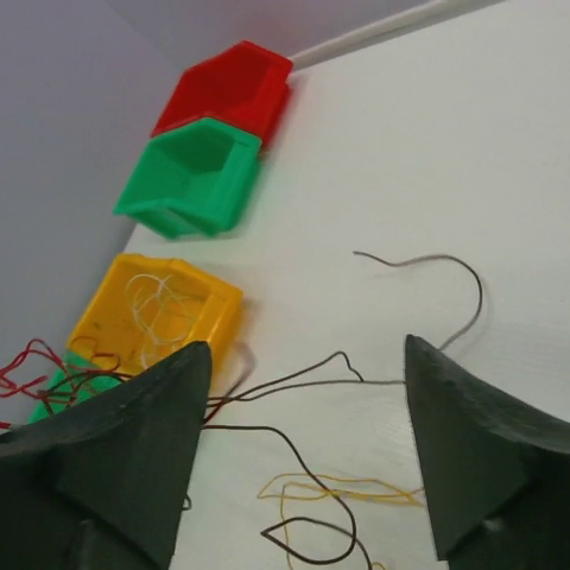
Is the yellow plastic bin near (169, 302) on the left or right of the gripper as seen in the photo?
left
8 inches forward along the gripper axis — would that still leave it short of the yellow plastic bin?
Yes.
